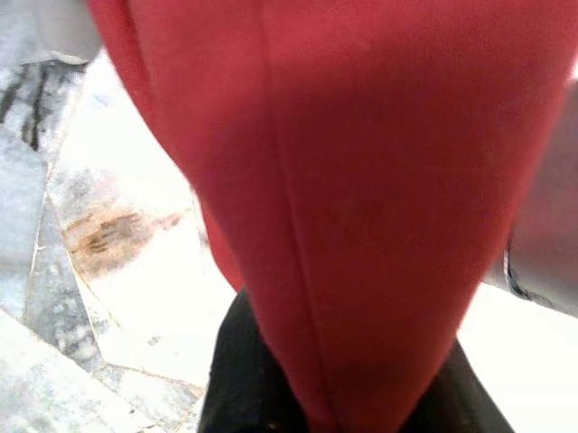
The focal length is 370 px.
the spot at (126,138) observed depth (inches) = 25.2
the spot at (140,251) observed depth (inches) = 26.0
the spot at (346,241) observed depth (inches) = 2.6
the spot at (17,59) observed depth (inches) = 24.8
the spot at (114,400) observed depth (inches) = 27.3
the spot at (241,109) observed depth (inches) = 2.6
